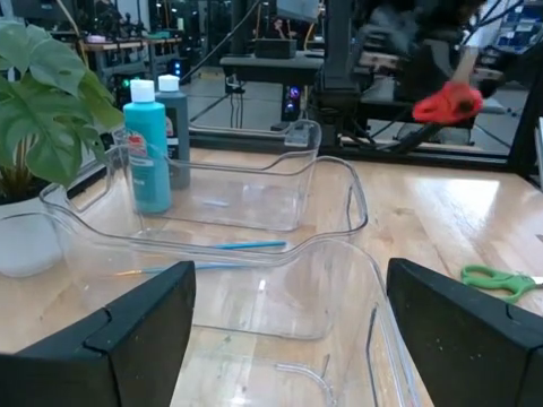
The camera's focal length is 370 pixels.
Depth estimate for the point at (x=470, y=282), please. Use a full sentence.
The range from the camera to the point at (x=470, y=282) is 38.5 cm.
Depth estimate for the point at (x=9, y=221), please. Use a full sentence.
The range from the camera to the point at (x=9, y=221) is 30.5 cm.
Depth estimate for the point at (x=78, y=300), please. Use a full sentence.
The range from the camera to the point at (x=78, y=300) is 32.7 cm.
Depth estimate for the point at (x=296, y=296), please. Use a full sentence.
The range from the camera to the point at (x=296, y=296) is 29.8 cm.
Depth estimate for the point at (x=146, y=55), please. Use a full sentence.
The range from the camera to the point at (x=146, y=55) is 488.6 cm.
